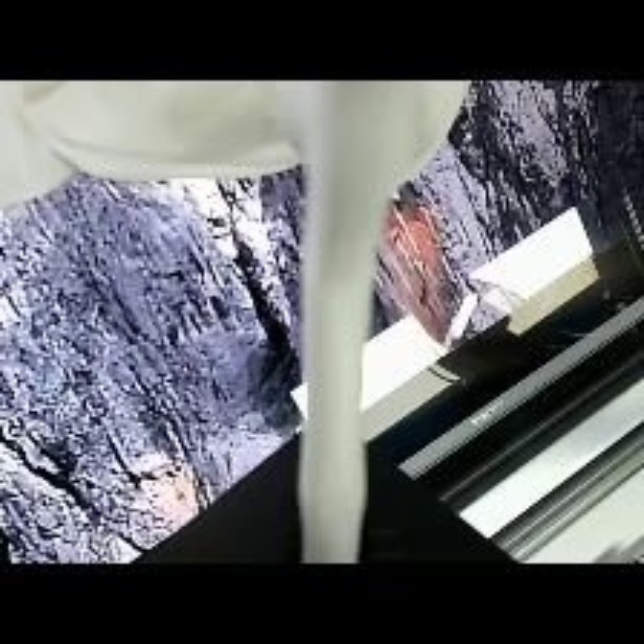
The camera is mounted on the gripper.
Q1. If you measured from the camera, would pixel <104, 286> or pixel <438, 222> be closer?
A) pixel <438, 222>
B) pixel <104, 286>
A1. B)

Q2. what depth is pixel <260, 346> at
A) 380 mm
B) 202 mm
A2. A)

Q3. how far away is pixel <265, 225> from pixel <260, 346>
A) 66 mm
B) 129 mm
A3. A)

